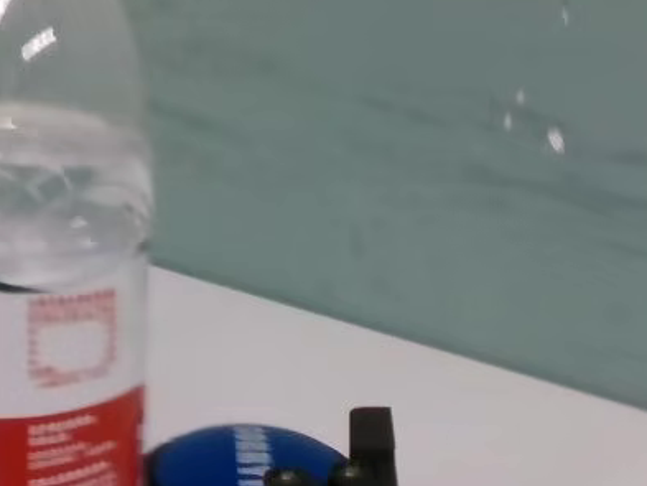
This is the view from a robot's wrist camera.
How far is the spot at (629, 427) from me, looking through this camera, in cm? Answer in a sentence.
From the lens, the spot at (629, 427) is about 47.3 cm away.
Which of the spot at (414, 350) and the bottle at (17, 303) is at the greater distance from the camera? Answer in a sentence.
When the spot at (414, 350) and the bottle at (17, 303) are compared by camera distance, the farther is the spot at (414, 350).
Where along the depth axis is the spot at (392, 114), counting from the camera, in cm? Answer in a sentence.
The estimated depth of the spot at (392, 114) from the camera is 53.8 cm.
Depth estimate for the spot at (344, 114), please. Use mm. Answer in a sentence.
The spot at (344, 114) has a depth from the camera of 553 mm.
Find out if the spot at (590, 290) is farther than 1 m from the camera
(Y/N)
N.
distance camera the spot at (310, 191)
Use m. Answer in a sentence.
Looking through the camera, the spot at (310, 191) is about 0.574 m away.
